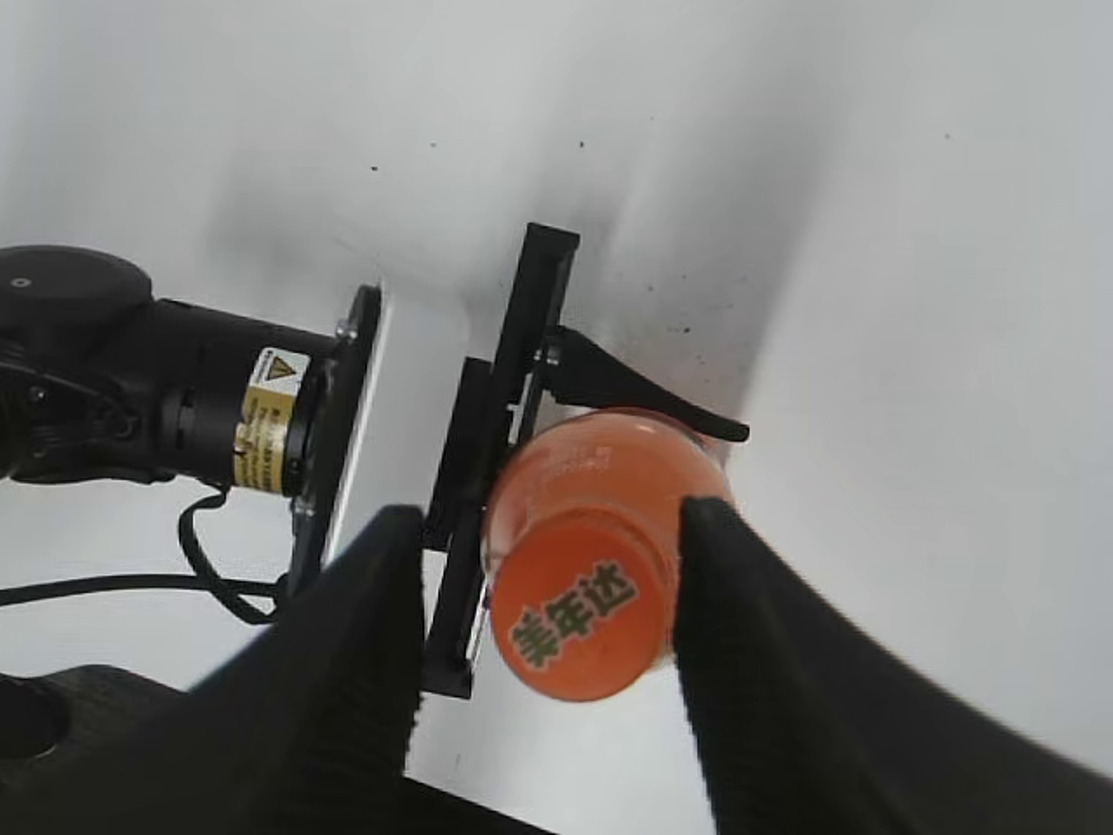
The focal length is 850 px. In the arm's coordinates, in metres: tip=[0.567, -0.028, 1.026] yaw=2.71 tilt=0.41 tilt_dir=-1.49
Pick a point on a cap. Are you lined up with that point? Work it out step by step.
Cap: at (578, 623)
Spot straight below the gripper: (569, 541)
Gap right in the picture ~ 0.001 m
Gap up in the picture ~ -0.013 m
Picture right, in the arm's axes = (cos(yaw), sin(yaw)) = (cos(2.71), sin(2.71)) = (-0.908, 0.418)
Picture up, in the arm's axes = (-sin(yaw), cos(yaw)) = (-0.418, -0.908)
Move = gap right * picture right + gap up * picture up = 0.001 * (-0.908, 0.418) + (-0.013) * (-0.418, -0.908) = (0.005, 0.012) m
New position = tip + move = (0.567, -0.028) + (0.005, 0.012) = (0.572, -0.016) m
Distance to move = sqrt(0.005**2 + 0.012**2) = 0.013 m
Lined up (within 0.02 m)? 0.013 < 0.02, so yes
